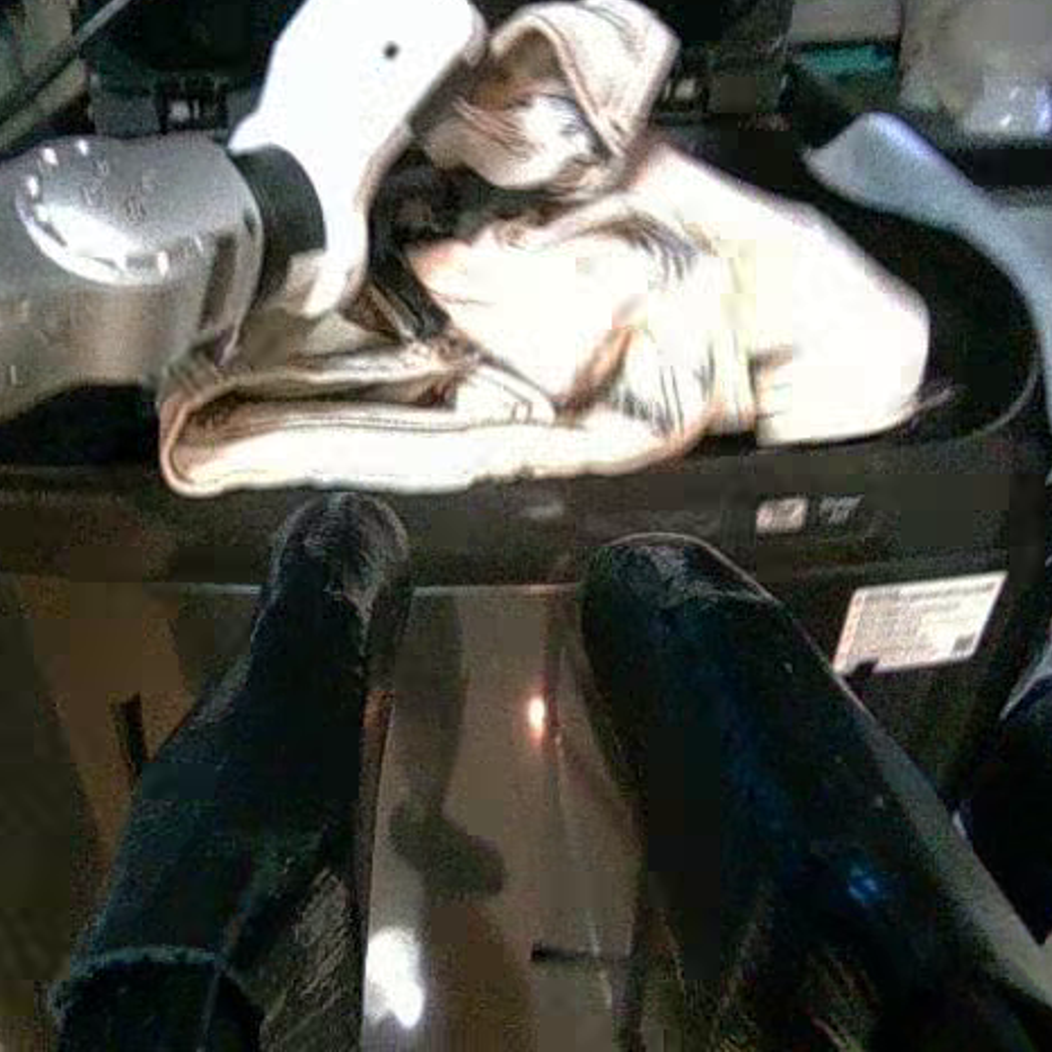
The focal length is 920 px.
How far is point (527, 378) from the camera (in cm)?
31.9
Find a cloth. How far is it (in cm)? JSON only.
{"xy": [594, 308], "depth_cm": 30.9}
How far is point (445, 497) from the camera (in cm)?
32.3
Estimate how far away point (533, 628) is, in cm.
35.1
